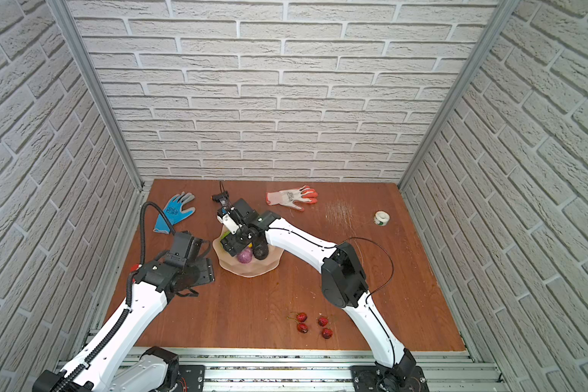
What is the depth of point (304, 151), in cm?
115.6
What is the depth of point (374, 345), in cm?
66.4
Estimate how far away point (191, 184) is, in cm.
123.8
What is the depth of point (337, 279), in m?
0.58
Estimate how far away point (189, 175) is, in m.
1.25
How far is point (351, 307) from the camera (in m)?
0.62
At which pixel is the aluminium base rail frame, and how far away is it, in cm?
(263, 384), 75.5 cm
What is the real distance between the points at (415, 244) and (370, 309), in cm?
55.2
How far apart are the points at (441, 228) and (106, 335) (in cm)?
109.8
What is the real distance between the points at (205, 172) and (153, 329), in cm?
67.3
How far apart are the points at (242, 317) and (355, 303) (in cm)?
39.4
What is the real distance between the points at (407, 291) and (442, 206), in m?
0.35
